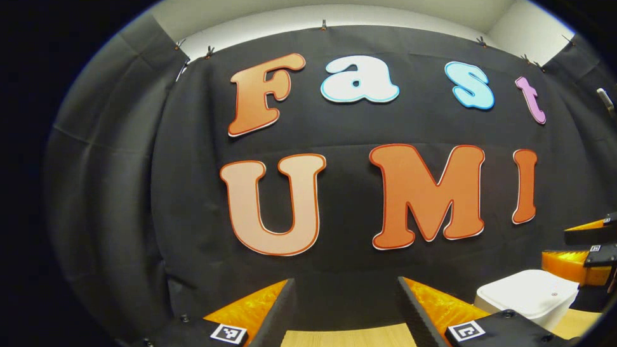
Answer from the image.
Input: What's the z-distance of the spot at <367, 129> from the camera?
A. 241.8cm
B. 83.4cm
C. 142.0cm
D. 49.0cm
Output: D
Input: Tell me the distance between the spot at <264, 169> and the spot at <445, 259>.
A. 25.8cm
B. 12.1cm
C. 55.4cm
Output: C
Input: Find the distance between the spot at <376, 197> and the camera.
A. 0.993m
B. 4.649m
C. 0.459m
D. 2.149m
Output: C
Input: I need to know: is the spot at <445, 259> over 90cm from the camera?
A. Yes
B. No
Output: B
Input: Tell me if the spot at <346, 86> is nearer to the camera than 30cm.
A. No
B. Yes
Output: A
